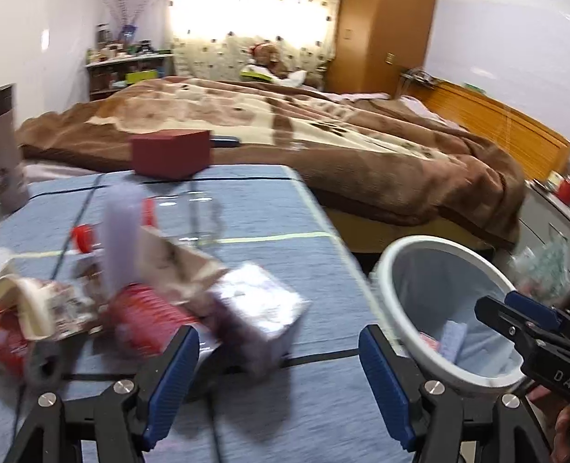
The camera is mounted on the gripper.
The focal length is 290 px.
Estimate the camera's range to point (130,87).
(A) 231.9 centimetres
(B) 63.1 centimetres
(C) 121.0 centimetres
(C)
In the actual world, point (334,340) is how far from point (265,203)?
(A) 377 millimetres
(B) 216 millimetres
(B)
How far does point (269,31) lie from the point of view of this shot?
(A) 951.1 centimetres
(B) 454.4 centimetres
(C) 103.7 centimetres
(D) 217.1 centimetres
(D)
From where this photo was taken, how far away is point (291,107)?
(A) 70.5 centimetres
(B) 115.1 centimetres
(B)
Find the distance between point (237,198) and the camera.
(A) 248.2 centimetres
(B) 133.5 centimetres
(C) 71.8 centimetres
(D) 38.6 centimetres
(D)
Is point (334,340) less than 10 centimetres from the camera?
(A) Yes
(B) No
(B)
